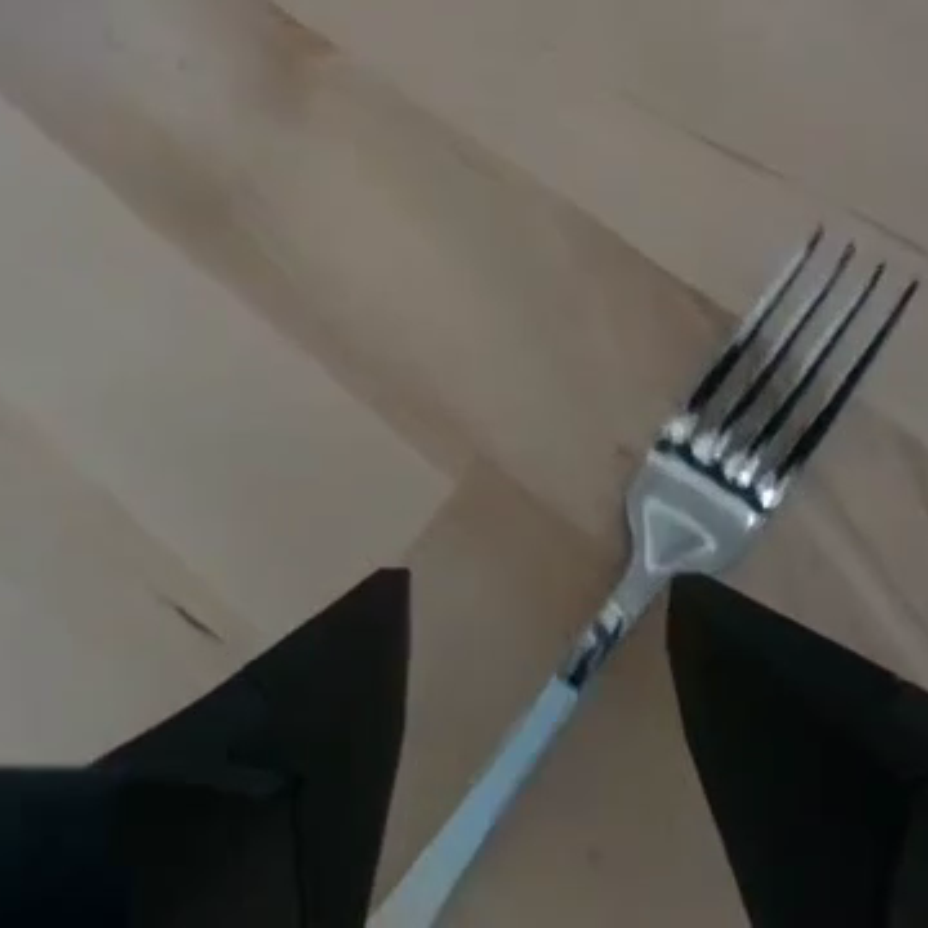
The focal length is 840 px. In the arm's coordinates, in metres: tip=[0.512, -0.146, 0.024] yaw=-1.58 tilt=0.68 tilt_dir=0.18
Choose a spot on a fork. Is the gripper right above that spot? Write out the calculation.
Fork: at (733, 452)
Going straight down, the gripper lands at: (567, 638)
Gap right in the picture ~ 0.028 m
Gap up in the picture ~ 0.028 m
Picture right, in the arm's axes = (cos(yaw), sin(yaw)) = (cos(-1.58), sin(-1.58)) = (-0.009, -1.000)
Picture up, in the arm's axes = (-sin(yaw), cos(yaw)) = (1.000, -0.009)
Move = gap right * picture right + gap up * picture up = 0.028 * (-0.009, -1.000) + 0.028 * (1.000, -0.009) = (0.028, -0.028) m
Target = tip + move = (0.512, -0.146) + (0.028, -0.028) = (0.540, -0.174) m
Distance to move = sqrt(0.028**2 + (-0.028)**2) = 0.040 m
Lined up (within 0.02 m)? 0.040 >= 0.02, so no
